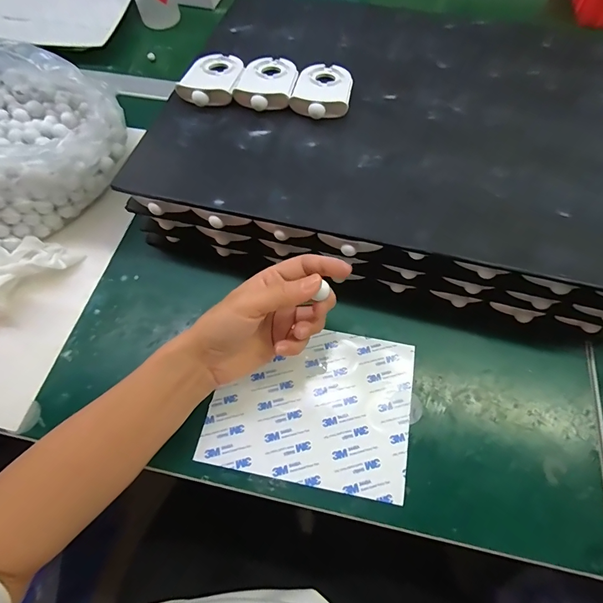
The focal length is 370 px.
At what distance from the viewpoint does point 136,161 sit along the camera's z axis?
1.188ft

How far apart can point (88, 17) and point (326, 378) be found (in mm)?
734

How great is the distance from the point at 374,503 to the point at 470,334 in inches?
6.97

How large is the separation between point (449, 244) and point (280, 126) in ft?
0.683

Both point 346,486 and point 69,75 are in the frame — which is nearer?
point 346,486

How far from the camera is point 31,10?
2.047ft

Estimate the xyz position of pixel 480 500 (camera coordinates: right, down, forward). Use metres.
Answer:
(0.145, 0.160, 0.295)

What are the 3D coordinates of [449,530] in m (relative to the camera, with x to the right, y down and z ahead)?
(0.115, 0.178, 0.286)

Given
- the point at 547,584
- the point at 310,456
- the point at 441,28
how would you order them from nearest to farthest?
the point at 310,456
the point at 441,28
the point at 547,584

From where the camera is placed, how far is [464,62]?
412 millimetres

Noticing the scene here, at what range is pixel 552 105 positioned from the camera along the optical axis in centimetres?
37.1

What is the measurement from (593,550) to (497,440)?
95mm

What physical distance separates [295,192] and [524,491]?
31.2 centimetres

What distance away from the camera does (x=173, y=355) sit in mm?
278

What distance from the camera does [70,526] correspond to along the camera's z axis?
28.3cm

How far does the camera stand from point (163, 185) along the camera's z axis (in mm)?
341

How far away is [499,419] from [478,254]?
146 mm

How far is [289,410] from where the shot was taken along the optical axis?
0.329 m

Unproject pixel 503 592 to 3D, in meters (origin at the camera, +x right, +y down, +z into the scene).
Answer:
(0.428, 0.616, 0.776)

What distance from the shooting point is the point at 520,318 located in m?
0.348

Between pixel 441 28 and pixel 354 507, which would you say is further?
pixel 441 28

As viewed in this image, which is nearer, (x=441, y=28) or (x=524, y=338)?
(x=524, y=338)

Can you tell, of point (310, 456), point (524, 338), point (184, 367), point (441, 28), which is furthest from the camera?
point (441, 28)
